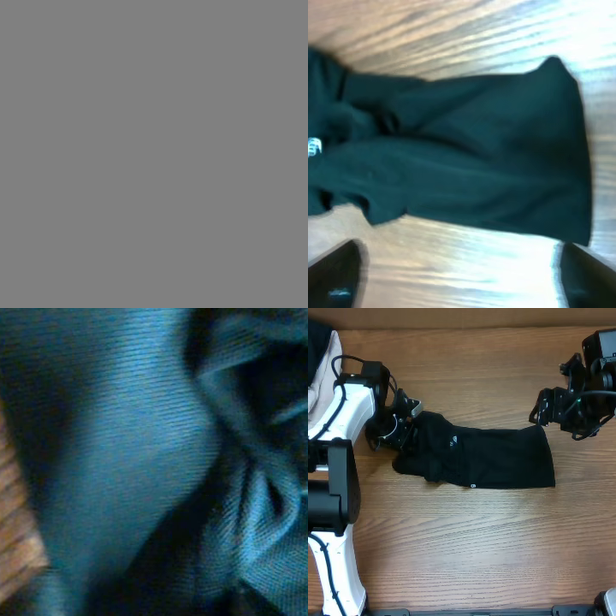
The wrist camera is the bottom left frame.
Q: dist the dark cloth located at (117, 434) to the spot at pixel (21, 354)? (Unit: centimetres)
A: They're about 2.7 centimetres apart.
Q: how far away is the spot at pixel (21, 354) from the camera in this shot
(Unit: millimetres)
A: Estimated at 71 millimetres.
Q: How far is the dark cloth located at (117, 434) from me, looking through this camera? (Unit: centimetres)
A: The camera is 8.0 centimetres from the dark cloth located at (117, 434).
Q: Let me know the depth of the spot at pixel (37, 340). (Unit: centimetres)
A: Looks like 7.0 centimetres.
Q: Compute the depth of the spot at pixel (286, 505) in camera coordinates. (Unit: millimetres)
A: I'd estimate 86 millimetres.
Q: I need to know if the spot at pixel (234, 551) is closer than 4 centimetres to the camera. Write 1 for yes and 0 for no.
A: 0
